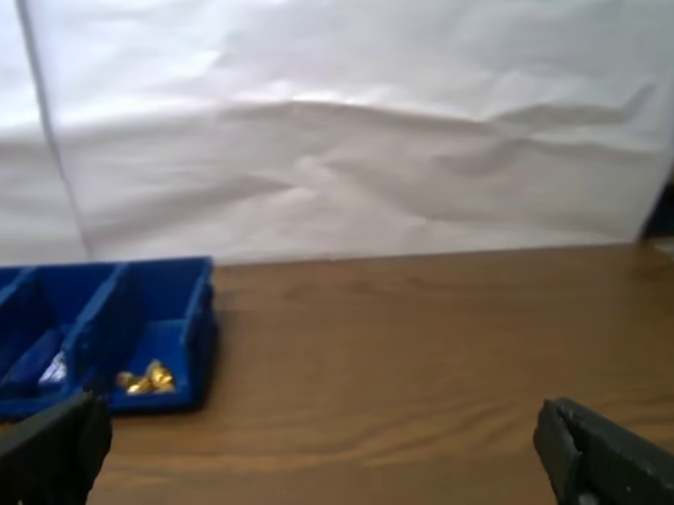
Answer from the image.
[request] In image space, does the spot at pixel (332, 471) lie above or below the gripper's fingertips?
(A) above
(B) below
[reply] (B) below
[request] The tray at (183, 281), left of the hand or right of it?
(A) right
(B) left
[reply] (B) left
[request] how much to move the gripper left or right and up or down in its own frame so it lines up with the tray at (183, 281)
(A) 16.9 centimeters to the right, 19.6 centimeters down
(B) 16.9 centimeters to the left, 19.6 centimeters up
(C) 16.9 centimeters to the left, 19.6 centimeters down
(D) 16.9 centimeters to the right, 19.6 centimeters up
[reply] (C) 16.9 centimeters to the left, 19.6 centimeters down
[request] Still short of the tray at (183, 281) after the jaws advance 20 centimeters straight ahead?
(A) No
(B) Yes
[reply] (B) Yes
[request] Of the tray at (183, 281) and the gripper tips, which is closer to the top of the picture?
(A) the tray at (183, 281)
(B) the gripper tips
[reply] (A) the tray at (183, 281)
